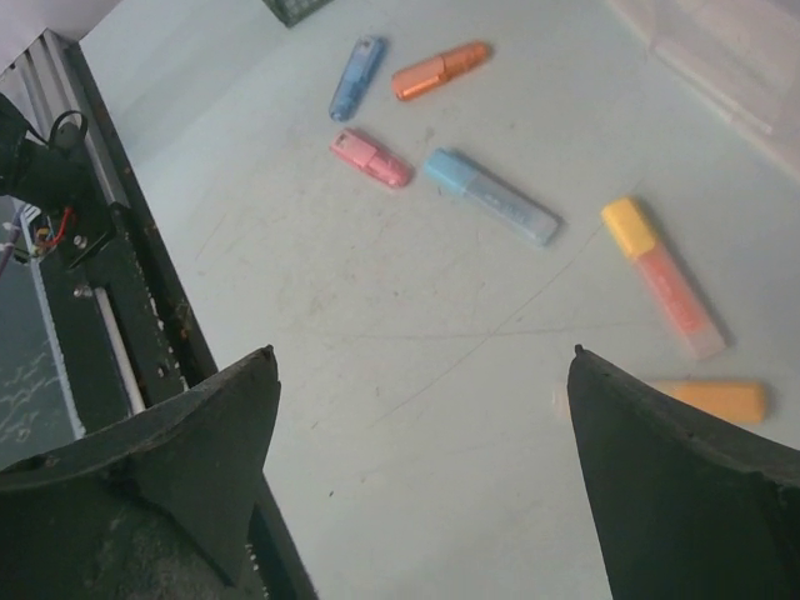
1. Which edge of the photo, left or right, is the yellow highlighter located at (730, 400) farther from?
left
2. Suppose someone insists the orange highlighter located at (429, 74) is not farther from the camera than the yellow highlighter located at (730, 400). Are they wrong or right?
wrong
3. If the camera pans steadily, which direction, left or right, keeps the yellow highlighter located at (730, 400) in view the longest?
right
4. Scanning the photo bottom row first and moving up, which gets encountered earlier, the orange highlighter located at (429, 74) or the yellow highlighter located at (730, 400)?
the yellow highlighter
